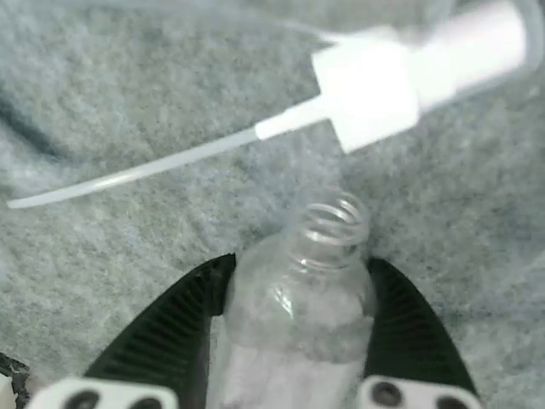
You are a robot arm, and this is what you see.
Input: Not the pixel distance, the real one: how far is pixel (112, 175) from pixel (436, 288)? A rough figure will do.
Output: I'd say 109 millimetres.
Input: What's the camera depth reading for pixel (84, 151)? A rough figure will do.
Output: Looks like 115 millimetres.
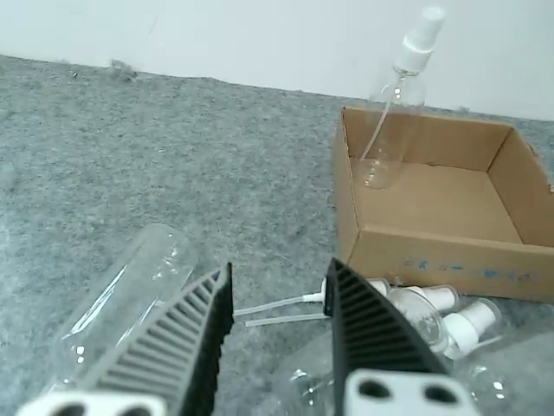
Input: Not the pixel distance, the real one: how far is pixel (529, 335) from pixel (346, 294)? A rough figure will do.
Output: I'd say 215 millimetres.
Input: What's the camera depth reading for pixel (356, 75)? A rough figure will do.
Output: Looks like 449 millimetres.
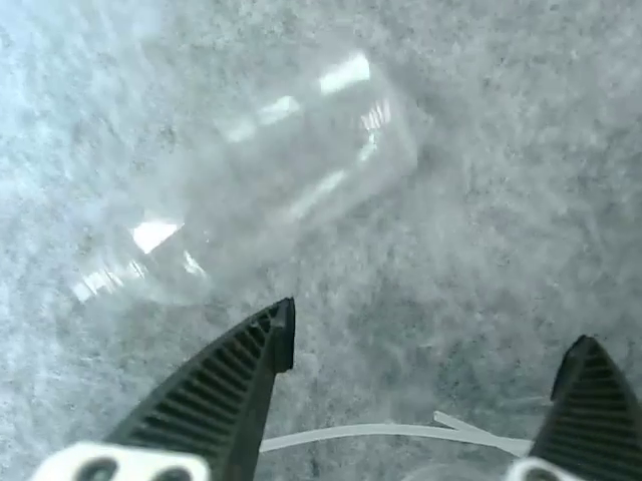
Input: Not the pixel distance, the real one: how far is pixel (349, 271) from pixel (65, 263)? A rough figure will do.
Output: I'd say 106 millimetres.
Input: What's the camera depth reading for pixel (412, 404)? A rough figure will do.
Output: Looks like 149 millimetres.
